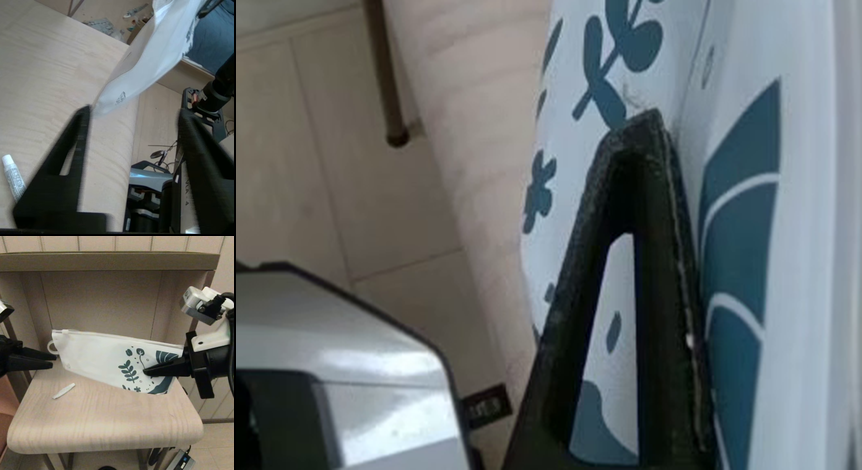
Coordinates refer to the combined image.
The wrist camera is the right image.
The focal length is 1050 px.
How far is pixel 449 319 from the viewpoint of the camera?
45.66 inches

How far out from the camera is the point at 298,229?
1.214m

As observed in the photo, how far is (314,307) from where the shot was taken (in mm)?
870

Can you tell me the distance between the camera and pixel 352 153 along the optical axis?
1241mm

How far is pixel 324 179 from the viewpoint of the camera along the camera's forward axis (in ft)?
4.044

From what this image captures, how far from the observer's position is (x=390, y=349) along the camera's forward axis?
854mm

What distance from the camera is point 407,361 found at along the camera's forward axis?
33.61 inches

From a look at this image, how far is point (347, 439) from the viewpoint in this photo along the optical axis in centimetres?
83.4
